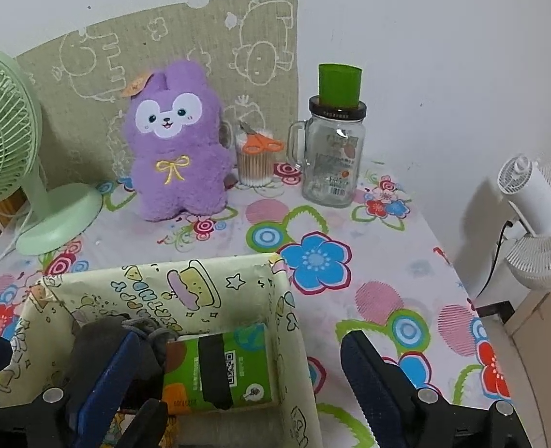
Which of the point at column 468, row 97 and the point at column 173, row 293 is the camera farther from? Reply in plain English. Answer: Looks like the point at column 468, row 97.
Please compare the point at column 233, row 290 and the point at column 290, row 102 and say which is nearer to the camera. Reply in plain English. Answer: The point at column 233, row 290 is closer.
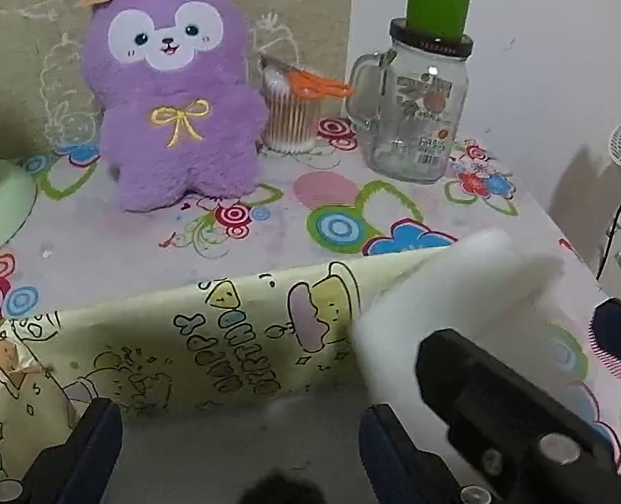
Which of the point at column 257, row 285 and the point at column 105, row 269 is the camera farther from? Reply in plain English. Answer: Looks like the point at column 105, row 269.
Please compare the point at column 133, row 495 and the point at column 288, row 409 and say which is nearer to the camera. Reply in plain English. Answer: The point at column 133, row 495 is closer.
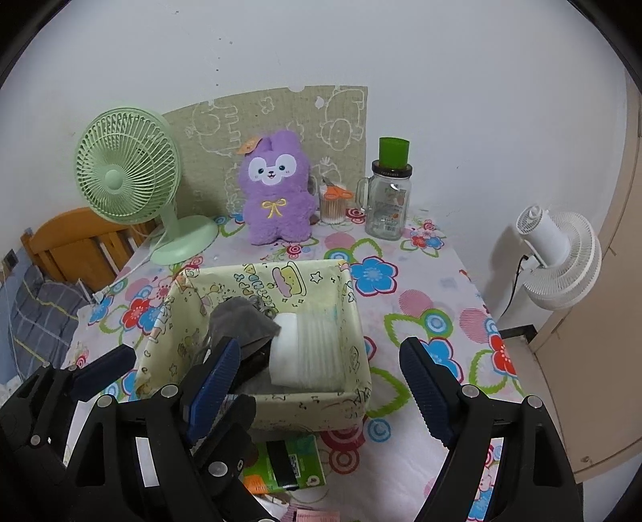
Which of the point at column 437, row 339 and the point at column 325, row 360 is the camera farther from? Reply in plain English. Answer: Looks like the point at column 437, row 339.
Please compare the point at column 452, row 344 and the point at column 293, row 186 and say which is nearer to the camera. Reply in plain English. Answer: The point at column 452, row 344 is closer.
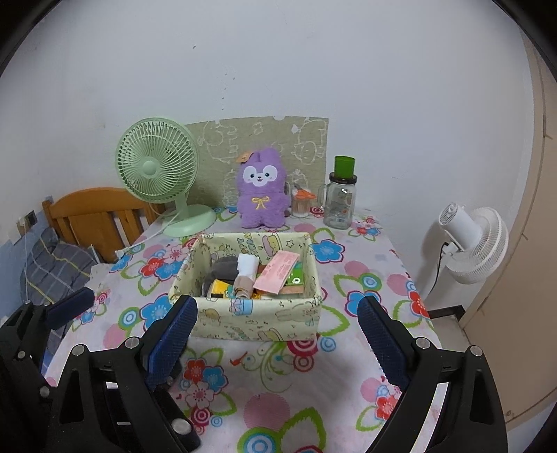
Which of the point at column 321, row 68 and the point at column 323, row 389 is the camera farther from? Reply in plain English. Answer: Looks like the point at column 321, row 68.
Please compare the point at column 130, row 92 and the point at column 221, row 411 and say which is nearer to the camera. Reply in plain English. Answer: The point at column 221, row 411 is closer.
